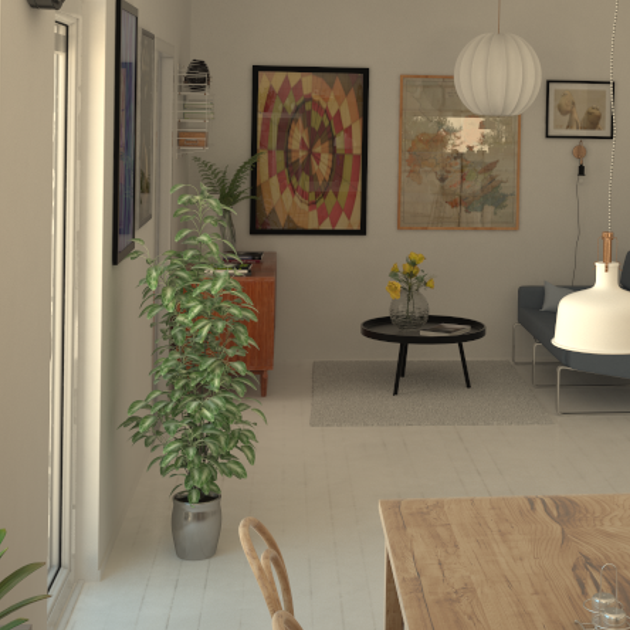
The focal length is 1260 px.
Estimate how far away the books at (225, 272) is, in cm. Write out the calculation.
Opposite edges: (204, 272), (251, 273)
Real size ≈ 27.3 cm
Size in the image = √((251 − 204)² + (273 − 272)²) = 47 px
Depth = focal length × real size / size in the image = 1260 × 27.3 / 47 = 731.9 cm
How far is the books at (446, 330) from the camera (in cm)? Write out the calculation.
Opposite edges: (420, 329), (471, 328)
Real size ≈ 30.8 cm
Size in the image = √((471 − 420)² + (329 − 328)²) = 51 px
Depth = focal length × real size / size in the image = 1260 × 30.8 / 51 = 760.9 cm
